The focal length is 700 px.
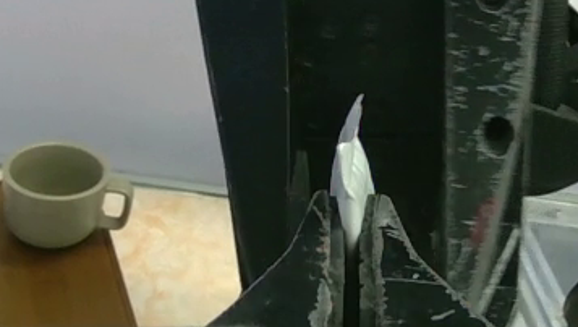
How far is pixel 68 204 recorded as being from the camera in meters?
0.468

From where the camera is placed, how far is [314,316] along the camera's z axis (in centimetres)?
8.5

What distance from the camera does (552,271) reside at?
636mm

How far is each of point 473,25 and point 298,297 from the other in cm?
8.8

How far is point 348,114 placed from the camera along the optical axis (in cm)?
16.9

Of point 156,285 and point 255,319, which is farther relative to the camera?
point 156,285

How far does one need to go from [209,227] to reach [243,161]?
17.03 inches

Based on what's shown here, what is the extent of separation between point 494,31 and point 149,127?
1.819ft

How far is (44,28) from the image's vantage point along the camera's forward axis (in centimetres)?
61.9

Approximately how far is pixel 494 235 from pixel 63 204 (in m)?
0.362

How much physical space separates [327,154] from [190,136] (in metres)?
0.523

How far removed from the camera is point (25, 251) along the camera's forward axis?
1.612 ft

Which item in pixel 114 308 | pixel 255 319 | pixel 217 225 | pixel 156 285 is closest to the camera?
pixel 255 319

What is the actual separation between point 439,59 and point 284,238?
0.055m

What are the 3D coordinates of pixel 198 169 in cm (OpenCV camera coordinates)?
(-8.8, 0.5, 70.8)

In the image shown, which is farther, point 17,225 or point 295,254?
point 17,225

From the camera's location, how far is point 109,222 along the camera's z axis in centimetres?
51.3

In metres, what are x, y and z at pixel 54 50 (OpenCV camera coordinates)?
(-0.205, -0.100, 0.631)

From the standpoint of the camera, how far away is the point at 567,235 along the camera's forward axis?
0.692 meters

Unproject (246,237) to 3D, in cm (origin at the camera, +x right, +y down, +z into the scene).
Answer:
(-0.9, 1.7, 16.4)

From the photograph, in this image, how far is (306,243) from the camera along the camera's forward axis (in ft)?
0.371

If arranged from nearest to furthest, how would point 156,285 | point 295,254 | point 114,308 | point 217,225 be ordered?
point 295,254 → point 114,308 → point 156,285 → point 217,225
